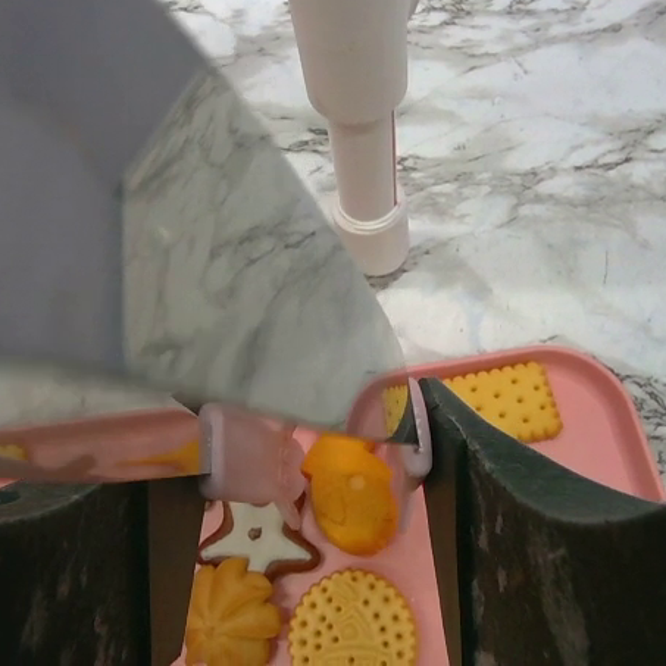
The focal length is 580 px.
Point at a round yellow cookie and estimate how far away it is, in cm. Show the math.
Pixel: (355, 621)
Edge pixels: (293, 617), (412, 617)
Size in pixels = 412 - 293 = 119 px
True size ≈ 4.5 cm
Distance from the camera = focal length * true size / size in pixels = 580 * 4.5 / 119 = 21.9 cm
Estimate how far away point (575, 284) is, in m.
0.276
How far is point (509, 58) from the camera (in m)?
0.346
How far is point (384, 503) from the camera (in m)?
0.229
